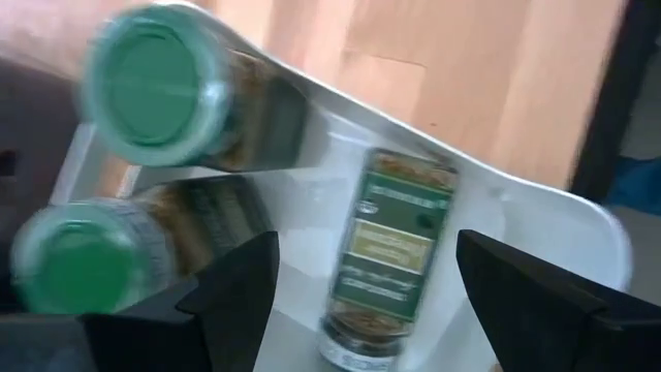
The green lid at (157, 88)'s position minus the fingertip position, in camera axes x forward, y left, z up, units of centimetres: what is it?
(-2.2, 5.6, 4.6)
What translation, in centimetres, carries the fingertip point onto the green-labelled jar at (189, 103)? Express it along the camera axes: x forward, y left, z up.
(-2.3, 4.7, 4.1)
